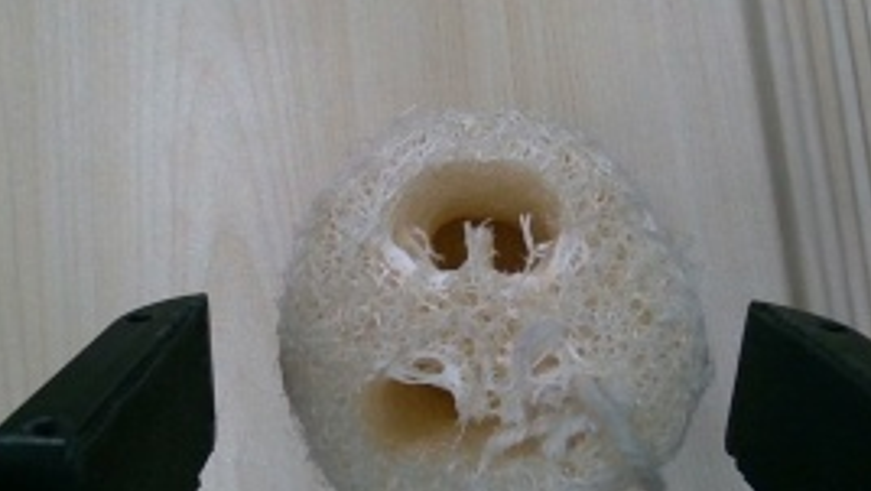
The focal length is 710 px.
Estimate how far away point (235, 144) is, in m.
0.185
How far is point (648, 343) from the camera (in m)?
0.088
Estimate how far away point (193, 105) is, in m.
0.186
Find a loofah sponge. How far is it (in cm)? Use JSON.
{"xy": [495, 356], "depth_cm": 9.3}
